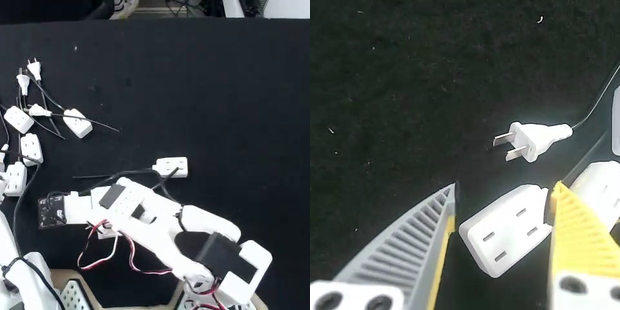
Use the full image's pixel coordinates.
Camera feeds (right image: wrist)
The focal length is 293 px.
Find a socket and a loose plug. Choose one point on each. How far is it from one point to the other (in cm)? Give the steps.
Socket: pixel (504, 236), depth ≈ 14.4 cm
Loose plug: pixel (533, 141), depth ≈ 15.5 cm
Gap in the image plane ≈ 4.9 cm
Depth gap = 15.5 - 14.4 = 1.1 cm
Straight-line distance = √(gap in the image plane² + depth gap²) = √(4.9² + 1.1²) = 5.0 cm
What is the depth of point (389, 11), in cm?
15.1
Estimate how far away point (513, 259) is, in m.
0.14
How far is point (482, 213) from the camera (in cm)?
14.8
